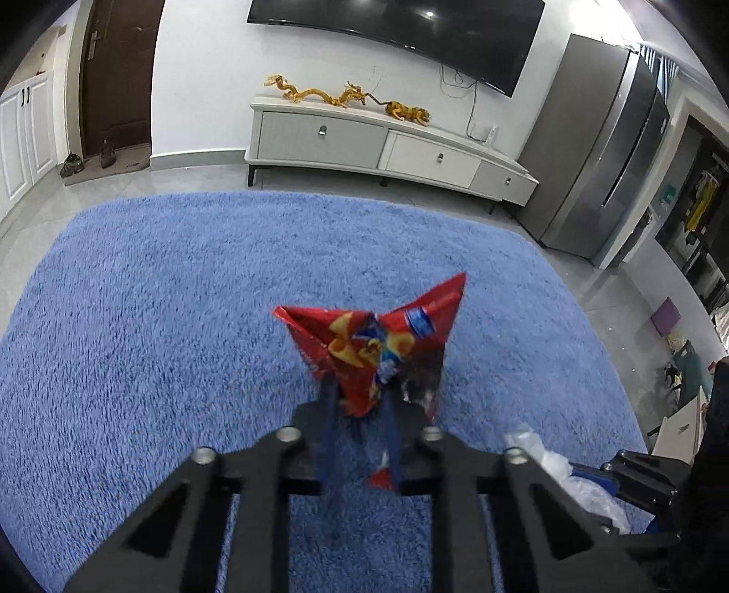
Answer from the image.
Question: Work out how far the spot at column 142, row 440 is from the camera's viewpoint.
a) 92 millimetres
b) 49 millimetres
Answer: a

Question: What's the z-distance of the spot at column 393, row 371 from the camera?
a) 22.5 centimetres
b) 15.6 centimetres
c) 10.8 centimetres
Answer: c

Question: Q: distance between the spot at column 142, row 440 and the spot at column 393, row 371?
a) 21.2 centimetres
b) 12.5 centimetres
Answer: b

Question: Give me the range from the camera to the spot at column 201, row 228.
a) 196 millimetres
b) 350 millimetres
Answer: a

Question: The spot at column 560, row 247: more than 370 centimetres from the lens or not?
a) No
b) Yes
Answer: a

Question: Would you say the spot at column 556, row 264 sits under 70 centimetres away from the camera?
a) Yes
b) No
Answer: b

